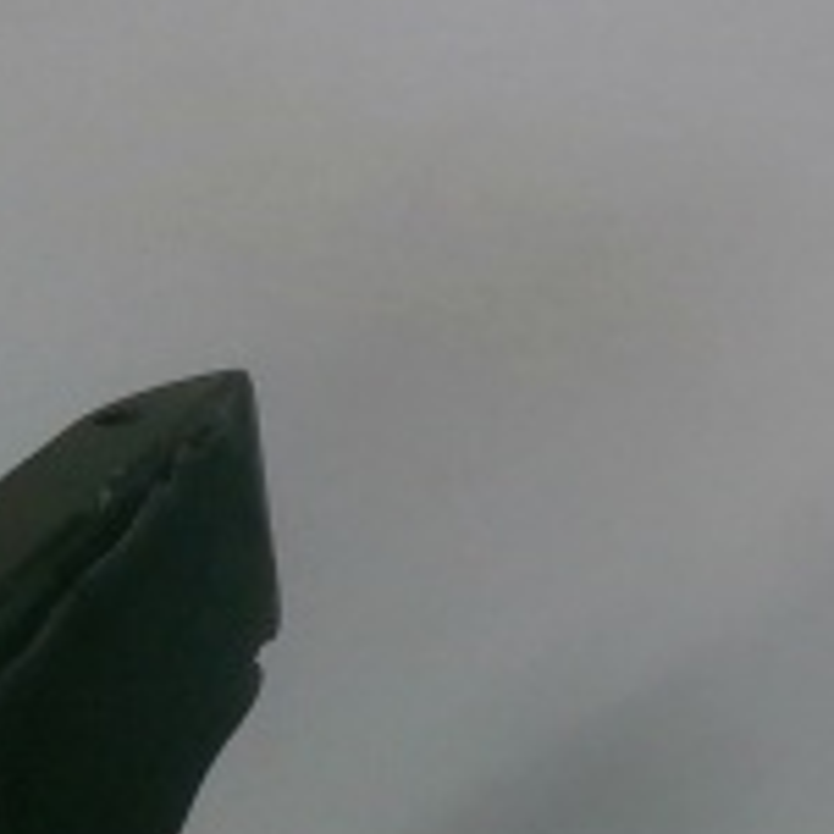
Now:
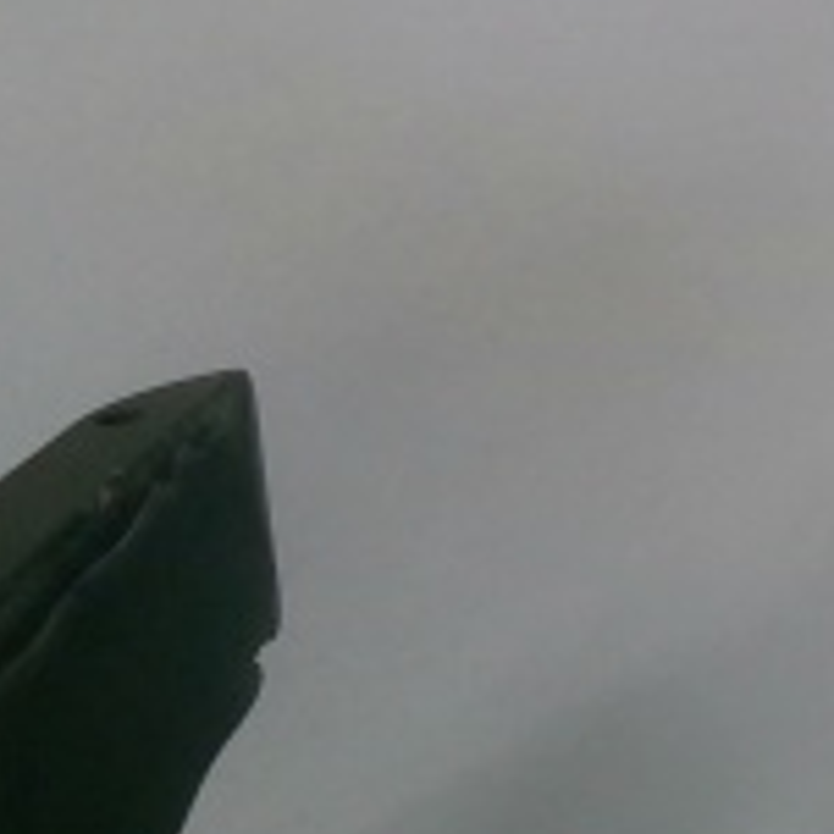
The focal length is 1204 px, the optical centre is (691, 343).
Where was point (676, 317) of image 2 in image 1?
[633, 339]
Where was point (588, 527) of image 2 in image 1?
[543, 552]
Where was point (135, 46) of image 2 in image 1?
[92, 76]
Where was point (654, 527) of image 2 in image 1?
[609, 550]
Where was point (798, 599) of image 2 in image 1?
[753, 619]
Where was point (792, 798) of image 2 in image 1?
[746, 819]
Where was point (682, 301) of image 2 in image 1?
[638, 322]
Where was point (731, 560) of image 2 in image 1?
[687, 582]
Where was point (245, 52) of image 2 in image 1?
[203, 80]
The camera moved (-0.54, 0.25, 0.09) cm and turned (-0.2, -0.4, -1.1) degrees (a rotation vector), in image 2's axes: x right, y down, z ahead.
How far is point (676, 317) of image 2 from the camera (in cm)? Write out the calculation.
In image 1: (633, 339)
Lens distortion: small
Corrected for the turn = (633, 339) rotated by (0.2, 0.4, 1.1) degrees = (642, 334)
Disparity in x = 642 - 676 = -34 px
Pixels from centre = 642 - 691 = -49 px
Depth = (focal length × move right - pixels from centre × move ahead) / disparity = (1204 × (-0.54) - (-49) × 0.09) / (-34) = (-650.16 - (-4.41)) / (-34) = -645.75 / (-34) = 19.0 cm
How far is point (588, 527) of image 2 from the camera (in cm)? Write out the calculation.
In image 1: (543, 552)
Lens distortion: small
Corrected for the turn = (543, 552) rotated by (0.2, 0.4, 1.1) degrees = (548, 545)
Disparity in x = 548 - 588 = -40 px
Pixels from centre = 548 - 691 = -143 px
Depth = (focal length × move right - pixels from centre × move ahead) / disparity = (1204 × (-0.54) - (-143) × 0.09) / (-40) = (-650.16 - (-12.87)) / (-40) = -637.29 / (-40) = 15.9 cm
